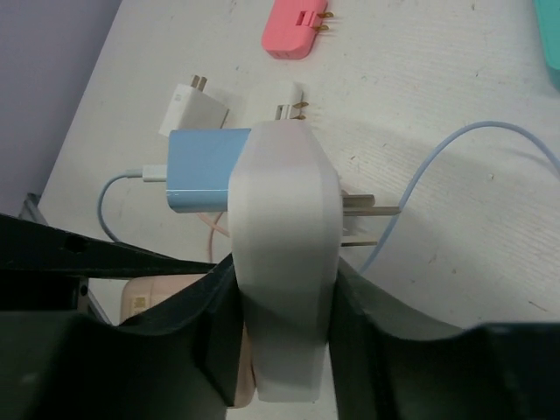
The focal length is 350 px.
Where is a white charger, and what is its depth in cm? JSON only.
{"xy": [192, 109], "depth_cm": 34.1}
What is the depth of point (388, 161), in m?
0.26
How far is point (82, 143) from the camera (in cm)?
56.8
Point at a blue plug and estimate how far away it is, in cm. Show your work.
Location: (201, 171)
Edge pixels: (207, 129), (207, 212)
Apparent size = 212 − 129 = 83 px
Actual size ≈ 4.2 cm
Depth = focal length × actual size / apparent size = 350 × 4.2 / 83 = 17.7 cm
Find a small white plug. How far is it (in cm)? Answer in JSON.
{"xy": [289, 107], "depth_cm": 30.9}
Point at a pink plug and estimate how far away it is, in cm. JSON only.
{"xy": [296, 26], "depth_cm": 32.1}
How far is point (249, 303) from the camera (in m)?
0.11
